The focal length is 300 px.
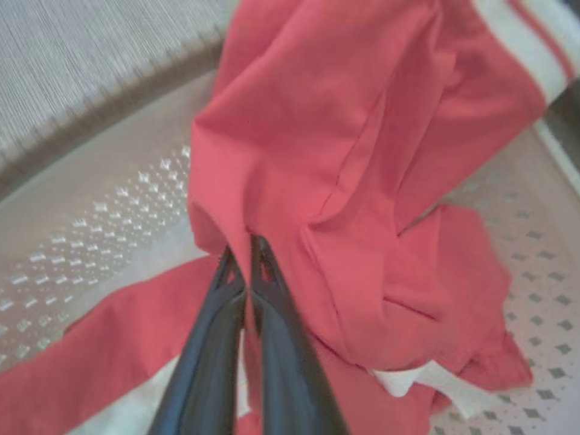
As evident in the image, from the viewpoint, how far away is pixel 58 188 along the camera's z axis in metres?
0.25

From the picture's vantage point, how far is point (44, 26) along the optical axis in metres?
0.27

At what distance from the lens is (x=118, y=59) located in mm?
276

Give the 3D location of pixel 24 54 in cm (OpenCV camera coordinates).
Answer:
(-27.2, -16.8, 26.0)

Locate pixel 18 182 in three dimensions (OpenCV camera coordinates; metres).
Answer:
(-0.251, -0.032, 0.241)

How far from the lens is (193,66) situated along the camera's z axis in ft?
0.95

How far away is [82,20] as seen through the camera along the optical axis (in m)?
0.28

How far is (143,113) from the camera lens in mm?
273

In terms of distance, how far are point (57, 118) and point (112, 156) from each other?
6.9cm

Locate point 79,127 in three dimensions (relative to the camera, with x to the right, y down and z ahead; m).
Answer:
(-0.204, -0.087, 0.260)

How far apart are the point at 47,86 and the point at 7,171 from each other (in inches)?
3.67

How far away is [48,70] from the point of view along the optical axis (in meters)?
0.26

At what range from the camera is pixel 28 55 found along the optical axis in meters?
0.26

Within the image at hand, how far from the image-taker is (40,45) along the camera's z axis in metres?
0.26

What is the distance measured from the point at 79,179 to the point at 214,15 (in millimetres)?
222

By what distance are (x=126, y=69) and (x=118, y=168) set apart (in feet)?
0.35
